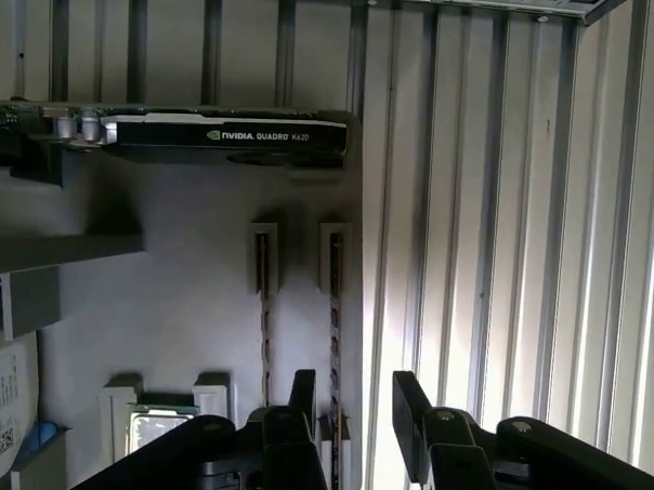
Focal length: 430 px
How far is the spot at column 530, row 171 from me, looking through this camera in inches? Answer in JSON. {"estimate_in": 9.5}
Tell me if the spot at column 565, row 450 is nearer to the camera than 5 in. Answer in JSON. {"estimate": true}
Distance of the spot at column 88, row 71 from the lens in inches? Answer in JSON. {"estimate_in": 8.8}
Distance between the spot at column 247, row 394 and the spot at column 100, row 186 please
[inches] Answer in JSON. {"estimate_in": 5.3}
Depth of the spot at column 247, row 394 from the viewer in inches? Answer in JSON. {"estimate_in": 9.1}
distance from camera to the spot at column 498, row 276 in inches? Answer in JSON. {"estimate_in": 9.6}
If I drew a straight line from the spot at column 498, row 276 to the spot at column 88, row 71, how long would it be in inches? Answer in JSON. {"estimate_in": 9.8}
